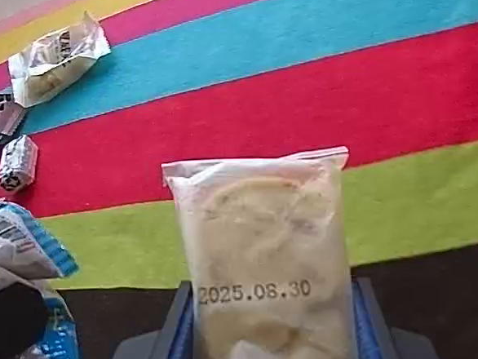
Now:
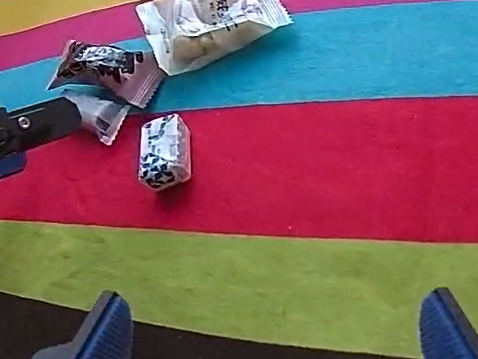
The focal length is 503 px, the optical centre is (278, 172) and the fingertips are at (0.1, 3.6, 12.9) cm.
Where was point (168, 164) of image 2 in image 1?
[14, 171]
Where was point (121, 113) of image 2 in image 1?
out of view
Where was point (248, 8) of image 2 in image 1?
[84, 46]
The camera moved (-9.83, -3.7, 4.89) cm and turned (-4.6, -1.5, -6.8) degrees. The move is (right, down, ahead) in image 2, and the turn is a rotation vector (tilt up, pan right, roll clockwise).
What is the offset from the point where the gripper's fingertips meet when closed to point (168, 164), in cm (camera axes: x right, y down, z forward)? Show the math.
Same point in image 1: (14, 171)
Lens distortion: too large to triangulate
Depth by eye ≈ 22.3 cm
Right of the camera = (x - centre x) · depth / focal length = (168 - 278) · 22.3 / 503 = -4.9 cm
Down from the camera = (y - centre y) · depth / focal length = (164 - 172) · 22.3 / 503 = -0.4 cm
From the fingertips = (right, down, depth) - fingertips = (-4.9, -0.4, 22.3) - (0.1, 3.6, 12.9) = (-5.0, -4.0, 9.4) cm
Between the fingers? no
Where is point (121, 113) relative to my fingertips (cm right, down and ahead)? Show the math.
Same point in image 1: out of view, so can't triangulate
Depth by eye ≈ 26.7 cm
Right of the camera ≈ -8.7 cm
Down from the camera ≈ -3.2 cm
From the fingertips = (right, down, depth) - fingertips = (-8.7, -3.2, 26.7) - (0.1, 3.6, 12.9) = (-8.8, -6.8, 13.8) cm
Between the fingers? no
